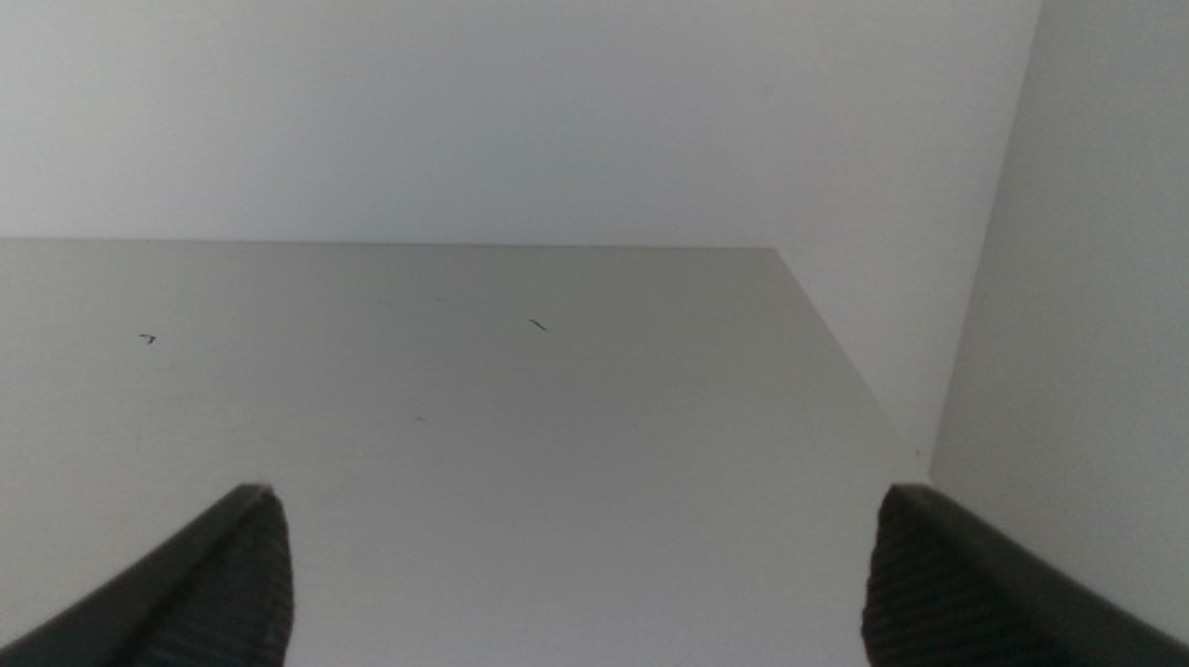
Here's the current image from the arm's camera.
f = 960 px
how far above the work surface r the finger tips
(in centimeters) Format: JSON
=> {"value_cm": 17.4}
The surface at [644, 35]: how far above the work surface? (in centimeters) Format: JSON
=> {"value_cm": 14.6}
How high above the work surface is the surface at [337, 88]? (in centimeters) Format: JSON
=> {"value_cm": 10.9}
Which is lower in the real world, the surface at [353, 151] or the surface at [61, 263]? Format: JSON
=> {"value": "surface at [61, 263]"}
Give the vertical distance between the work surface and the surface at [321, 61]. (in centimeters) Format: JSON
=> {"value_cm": 12.5}
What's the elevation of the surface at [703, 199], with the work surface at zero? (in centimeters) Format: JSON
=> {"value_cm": 3.7}
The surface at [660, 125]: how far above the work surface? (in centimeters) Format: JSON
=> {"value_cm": 8.8}
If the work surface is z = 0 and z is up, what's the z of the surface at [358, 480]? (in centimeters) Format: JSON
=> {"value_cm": 0.0}
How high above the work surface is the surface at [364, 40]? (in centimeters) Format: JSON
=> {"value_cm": 13.9}
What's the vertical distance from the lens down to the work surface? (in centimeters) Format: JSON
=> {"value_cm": 25.4}
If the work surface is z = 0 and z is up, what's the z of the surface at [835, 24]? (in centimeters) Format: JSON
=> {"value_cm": 15.4}
